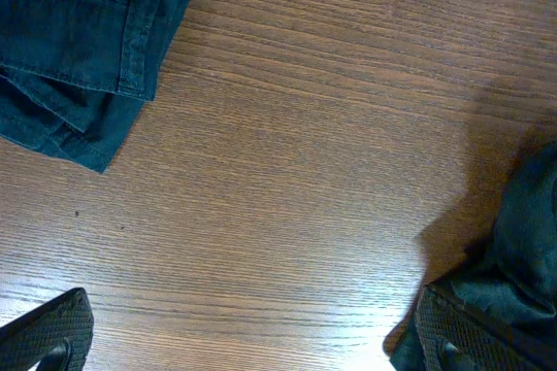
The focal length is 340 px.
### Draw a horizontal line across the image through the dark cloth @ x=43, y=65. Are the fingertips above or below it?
below

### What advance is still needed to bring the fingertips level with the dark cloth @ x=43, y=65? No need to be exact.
10 cm

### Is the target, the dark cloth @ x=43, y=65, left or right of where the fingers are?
left

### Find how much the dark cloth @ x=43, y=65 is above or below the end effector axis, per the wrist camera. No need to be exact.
up by 5 cm

